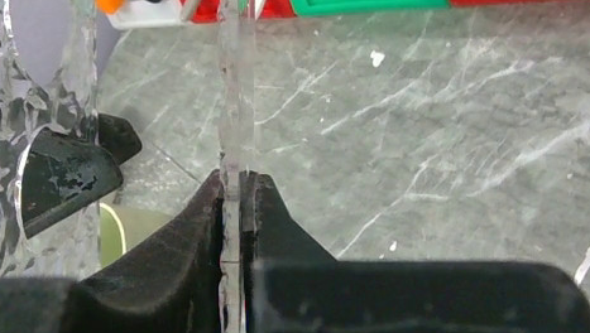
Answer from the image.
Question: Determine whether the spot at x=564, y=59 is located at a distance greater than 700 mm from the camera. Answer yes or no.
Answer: No.

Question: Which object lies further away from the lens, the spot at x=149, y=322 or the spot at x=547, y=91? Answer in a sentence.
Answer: The spot at x=547, y=91 is farther.

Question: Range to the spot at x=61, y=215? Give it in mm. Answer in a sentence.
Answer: The spot at x=61, y=215 sits about 155 mm away.

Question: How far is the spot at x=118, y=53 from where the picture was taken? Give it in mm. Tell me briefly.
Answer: Estimated at 598 mm.

